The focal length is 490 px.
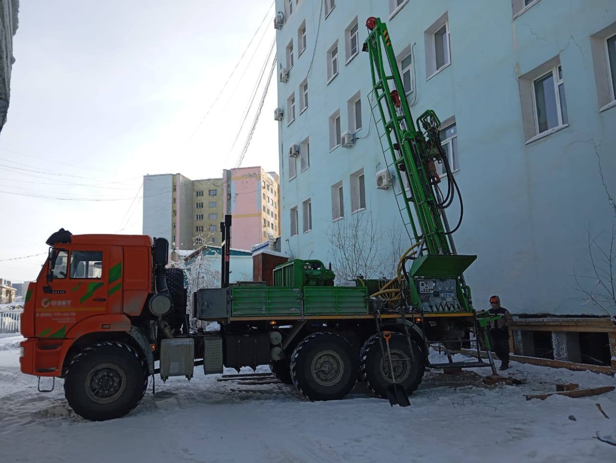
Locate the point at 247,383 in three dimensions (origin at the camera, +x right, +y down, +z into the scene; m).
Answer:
(-1.25, 3.13, 9.98)

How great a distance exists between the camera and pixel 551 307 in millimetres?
10078

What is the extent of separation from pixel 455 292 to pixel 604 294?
2.61m

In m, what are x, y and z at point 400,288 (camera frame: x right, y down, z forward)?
(1.82, 1.12, 9.59)

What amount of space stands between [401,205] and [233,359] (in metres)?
8.50

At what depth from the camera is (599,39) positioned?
9461 millimetres

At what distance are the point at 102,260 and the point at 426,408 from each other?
5.64 m

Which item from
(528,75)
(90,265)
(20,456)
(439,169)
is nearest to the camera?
(20,456)

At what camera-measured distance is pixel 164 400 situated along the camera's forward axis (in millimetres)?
8438

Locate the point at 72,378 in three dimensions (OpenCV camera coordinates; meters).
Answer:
(-3.44, 2.15, 7.11)

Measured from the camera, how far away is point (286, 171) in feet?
80.4

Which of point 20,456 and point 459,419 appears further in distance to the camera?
point 459,419

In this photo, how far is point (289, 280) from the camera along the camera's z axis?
9.95m

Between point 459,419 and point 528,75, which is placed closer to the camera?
point 459,419

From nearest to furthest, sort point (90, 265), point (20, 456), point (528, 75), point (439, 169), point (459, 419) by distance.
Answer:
1. point (20, 456)
2. point (459, 419)
3. point (90, 265)
4. point (528, 75)
5. point (439, 169)

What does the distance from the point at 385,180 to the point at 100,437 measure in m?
11.4

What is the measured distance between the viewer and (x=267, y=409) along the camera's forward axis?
7711 mm

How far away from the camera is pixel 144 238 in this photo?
8.27 metres

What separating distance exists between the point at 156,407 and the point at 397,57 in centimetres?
1302

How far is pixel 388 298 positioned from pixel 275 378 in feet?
10.1

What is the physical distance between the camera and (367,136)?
1723cm

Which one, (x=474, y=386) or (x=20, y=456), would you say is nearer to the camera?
(x=20, y=456)

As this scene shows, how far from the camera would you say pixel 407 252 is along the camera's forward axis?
976 centimetres
